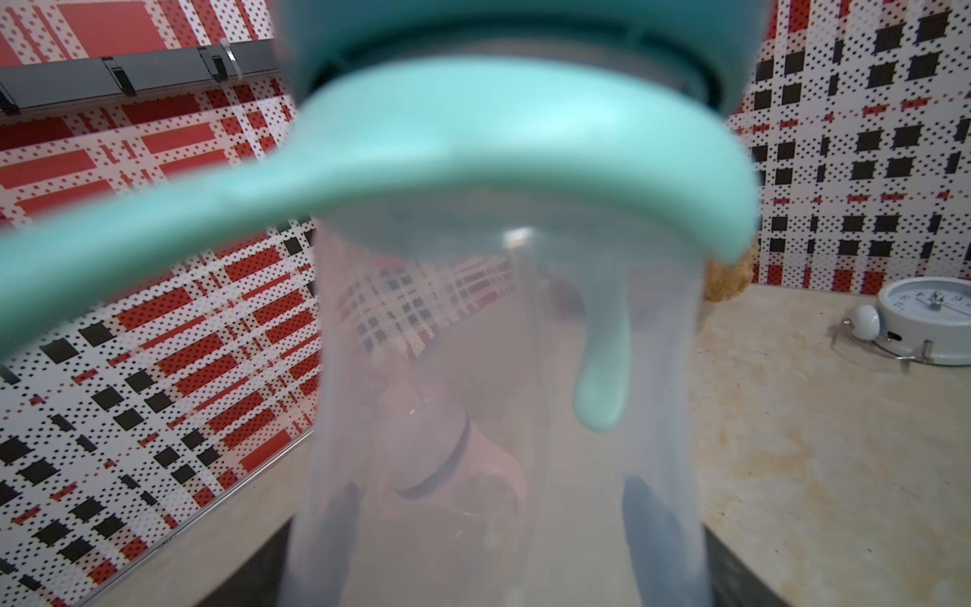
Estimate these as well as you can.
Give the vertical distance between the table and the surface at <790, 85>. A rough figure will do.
It's 24 cm up.
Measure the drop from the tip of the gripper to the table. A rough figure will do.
The drop is 23 cm.
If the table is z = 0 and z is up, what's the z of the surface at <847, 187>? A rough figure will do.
It's 11 cm up.
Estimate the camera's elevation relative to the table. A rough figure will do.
It's 31 cm up.
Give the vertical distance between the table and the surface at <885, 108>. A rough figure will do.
It's 19 cm up.
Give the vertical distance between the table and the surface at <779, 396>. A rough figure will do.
Its height is 0 cm.
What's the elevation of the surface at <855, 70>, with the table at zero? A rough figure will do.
Its height is 24 cm.
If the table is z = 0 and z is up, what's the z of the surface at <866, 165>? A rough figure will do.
It's 13 cm up.
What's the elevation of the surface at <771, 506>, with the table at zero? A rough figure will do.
Its height is 0 cm.
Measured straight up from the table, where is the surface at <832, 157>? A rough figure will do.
Its height is 15 cm.
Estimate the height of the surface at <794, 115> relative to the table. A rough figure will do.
It's 20 cm up.
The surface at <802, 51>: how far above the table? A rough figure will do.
Its height is 27 cm.
